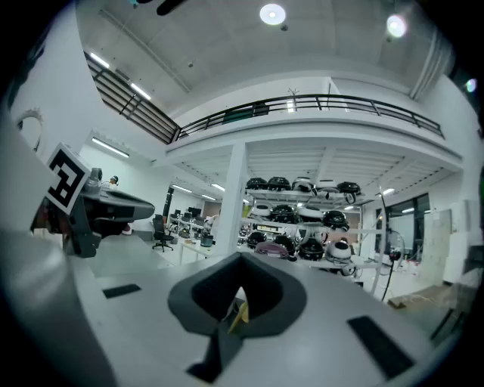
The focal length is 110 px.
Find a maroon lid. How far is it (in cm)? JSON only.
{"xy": [266, 248], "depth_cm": 83.0}
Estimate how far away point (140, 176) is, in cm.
302.9
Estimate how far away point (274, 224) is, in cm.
138.4
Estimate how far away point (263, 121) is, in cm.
161.3
